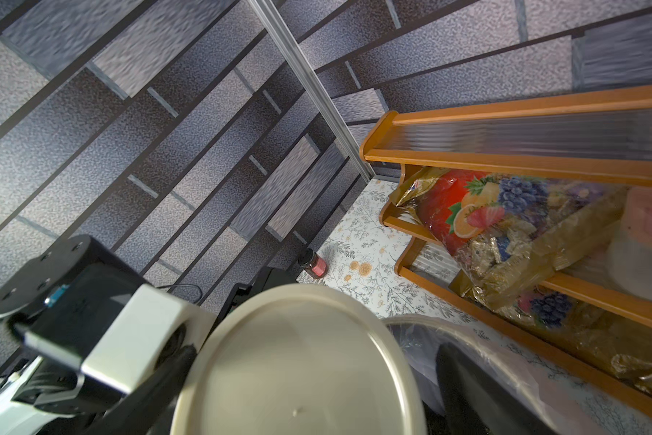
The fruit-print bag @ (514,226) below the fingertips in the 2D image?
Nope
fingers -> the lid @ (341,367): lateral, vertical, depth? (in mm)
Right 10 millimetres; down 3 millimetres; back 1 millimetre
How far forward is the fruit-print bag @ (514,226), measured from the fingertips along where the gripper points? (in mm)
About 212 millimetres
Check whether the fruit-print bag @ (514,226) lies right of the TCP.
Yep
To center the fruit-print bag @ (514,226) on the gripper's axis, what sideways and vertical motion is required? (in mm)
Right 250 millimetres; down 59 millimetres
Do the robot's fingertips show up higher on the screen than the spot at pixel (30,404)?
Yep
